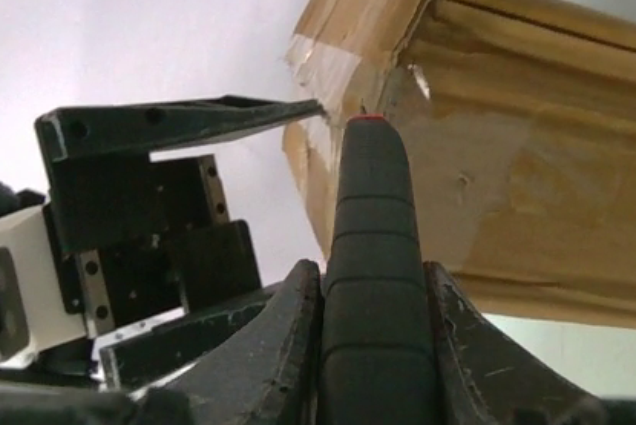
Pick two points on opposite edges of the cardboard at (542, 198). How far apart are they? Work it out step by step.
Real span ≈ 12.2 cm
Edge pixels: (513, 314), (591, 11)
Span in pixels = sqrt((591 - 513)^2 + (314 - 11)^2) = 313 px
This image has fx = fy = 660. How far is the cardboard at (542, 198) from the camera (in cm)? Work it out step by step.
Distance = focal length * real span / span in pixels = 660 * 12.2 / 313 = 25.7 cm
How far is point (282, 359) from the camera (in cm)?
8.8
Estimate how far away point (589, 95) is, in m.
0.252
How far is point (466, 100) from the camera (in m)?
0.245
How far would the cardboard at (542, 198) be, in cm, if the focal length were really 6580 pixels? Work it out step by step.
Distance = focal length * real span / span in pixels = 6580 * 12.2 / 313 = 256.5 cm
